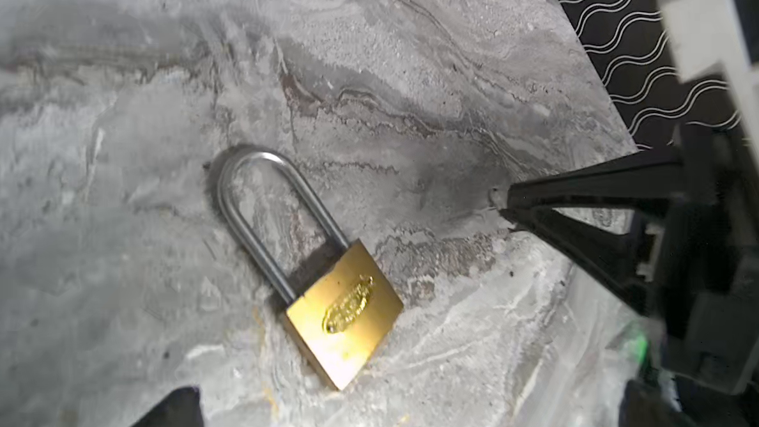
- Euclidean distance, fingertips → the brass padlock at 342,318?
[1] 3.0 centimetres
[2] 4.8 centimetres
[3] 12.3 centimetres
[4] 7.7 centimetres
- 3
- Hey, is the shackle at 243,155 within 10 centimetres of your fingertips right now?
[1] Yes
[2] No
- 2
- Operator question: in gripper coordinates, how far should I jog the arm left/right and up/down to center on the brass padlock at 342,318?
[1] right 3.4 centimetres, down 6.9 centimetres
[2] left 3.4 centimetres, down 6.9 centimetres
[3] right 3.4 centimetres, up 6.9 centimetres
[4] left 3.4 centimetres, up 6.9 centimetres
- 2
